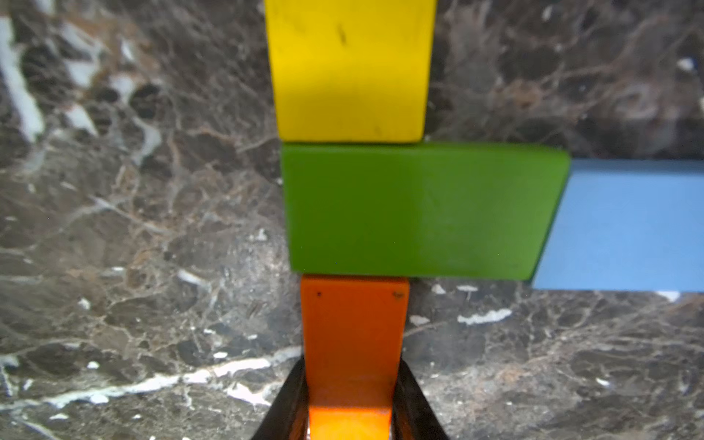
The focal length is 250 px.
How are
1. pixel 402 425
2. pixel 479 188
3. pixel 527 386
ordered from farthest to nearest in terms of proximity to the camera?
pixel 527 386
pixel 402 425
pixel 479 188

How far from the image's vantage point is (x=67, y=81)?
2.36 inches

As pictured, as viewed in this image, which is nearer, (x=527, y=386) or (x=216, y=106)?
(x=216, y=106)

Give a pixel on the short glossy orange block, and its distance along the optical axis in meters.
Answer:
[354, 323], 0.069 meters

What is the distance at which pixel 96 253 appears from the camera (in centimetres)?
7.9

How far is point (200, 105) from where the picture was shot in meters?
0.061

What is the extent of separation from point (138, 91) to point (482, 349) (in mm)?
129

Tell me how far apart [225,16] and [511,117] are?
0.070m

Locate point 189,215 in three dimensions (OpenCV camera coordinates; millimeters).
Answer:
(-47, -2, 73)

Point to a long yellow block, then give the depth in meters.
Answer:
(348, 68), 0.045 meters

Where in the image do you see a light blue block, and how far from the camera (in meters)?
[624,225], 0.055 meters

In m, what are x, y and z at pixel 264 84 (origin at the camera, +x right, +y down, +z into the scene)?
(-0.020, -0.031, 0.059)

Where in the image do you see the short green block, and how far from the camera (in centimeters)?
[418, 209], 5.4 centimeters

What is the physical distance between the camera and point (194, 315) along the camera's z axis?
0.289 ft

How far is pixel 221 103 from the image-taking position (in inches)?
2.41

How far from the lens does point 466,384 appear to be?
0.323 feet

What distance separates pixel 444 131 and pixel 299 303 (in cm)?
6.7

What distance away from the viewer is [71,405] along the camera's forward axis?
11.0cm

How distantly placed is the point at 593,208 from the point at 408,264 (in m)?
0.041

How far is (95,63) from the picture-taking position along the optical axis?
5.8 cm

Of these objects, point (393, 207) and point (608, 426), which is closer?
point (393, 207)
